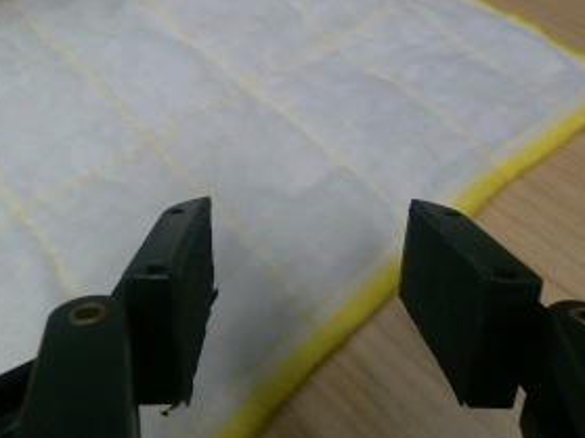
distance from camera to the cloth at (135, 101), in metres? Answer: 0.164 m
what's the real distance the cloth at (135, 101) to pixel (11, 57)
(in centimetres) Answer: 5.4 cm
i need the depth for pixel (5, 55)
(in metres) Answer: 0.169 m
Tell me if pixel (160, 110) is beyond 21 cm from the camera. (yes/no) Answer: no
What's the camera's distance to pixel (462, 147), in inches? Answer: 6.8 in
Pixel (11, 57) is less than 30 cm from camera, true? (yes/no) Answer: yes
